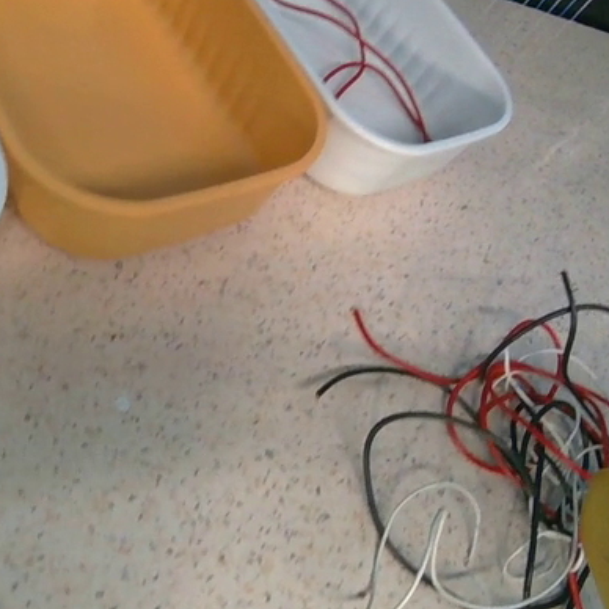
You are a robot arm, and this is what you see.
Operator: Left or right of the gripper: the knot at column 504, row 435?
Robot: right
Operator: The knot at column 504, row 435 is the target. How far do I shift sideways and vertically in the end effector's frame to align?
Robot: 0.130 m to the right, 0.167 m down
